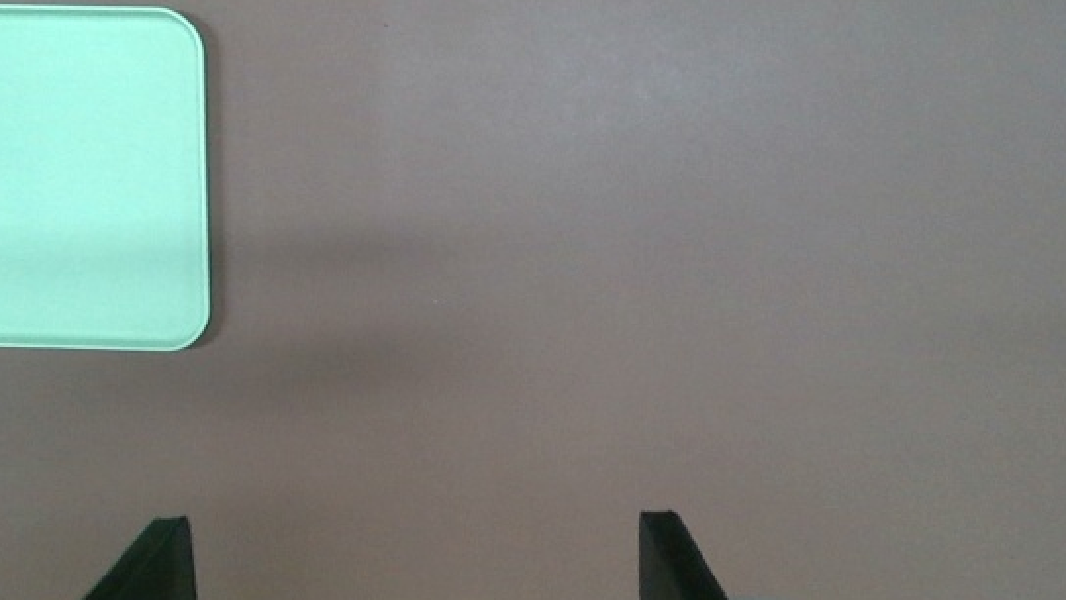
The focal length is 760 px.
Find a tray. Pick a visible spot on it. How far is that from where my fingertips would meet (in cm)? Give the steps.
Where the fingertips would meet: pixel (417, 524), depth: about 16.4 cm
Tray: pixel (20, 146), depth: about 58.7 cm
Forward = object depth - fingertip depth = 58.7 - 16.4 = 42.3 cm
Right of the fingertips: about -33.8 cm
Down from the fingertips: about -13.9 cm
Distance = sqrt(forward^2 + right^2 + down^2) = sqrt(42.3^2 + (-33.8)^2 + (-13.9)^2) = 55.9 cm
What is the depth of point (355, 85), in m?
0.58
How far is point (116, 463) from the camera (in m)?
0.62
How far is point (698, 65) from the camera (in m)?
0.57
